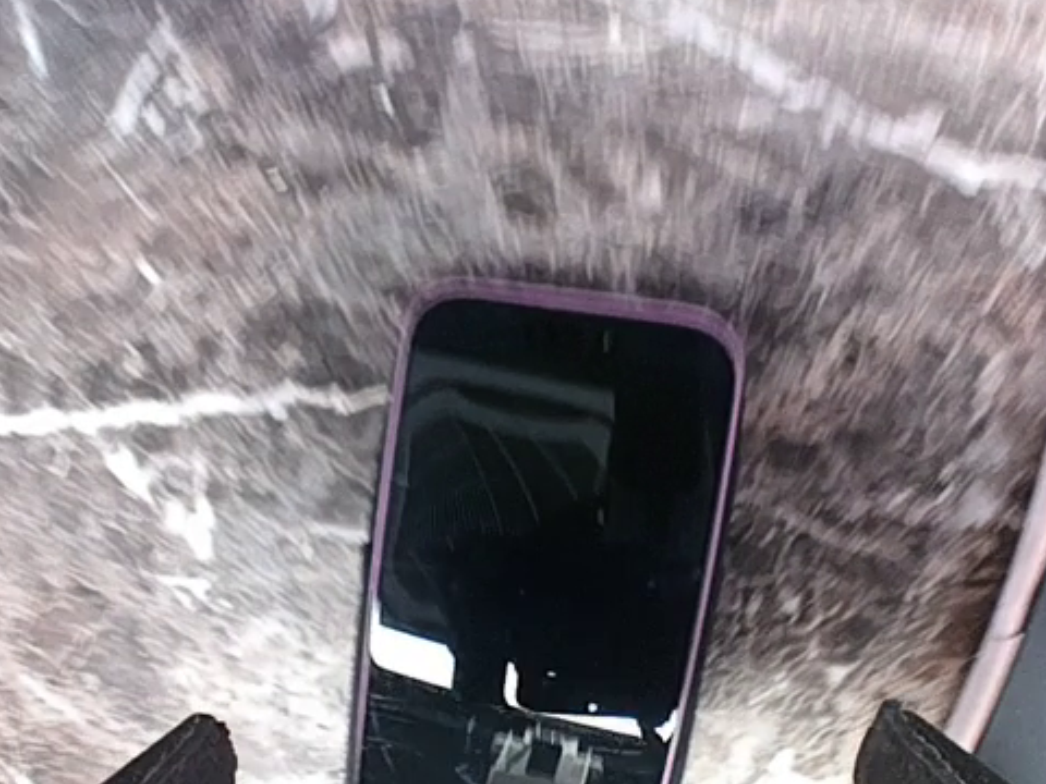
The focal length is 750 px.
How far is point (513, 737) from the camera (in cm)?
15.0
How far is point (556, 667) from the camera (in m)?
0.150
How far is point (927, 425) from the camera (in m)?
0.160
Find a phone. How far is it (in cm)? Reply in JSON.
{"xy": [561, 436], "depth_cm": 15.3}
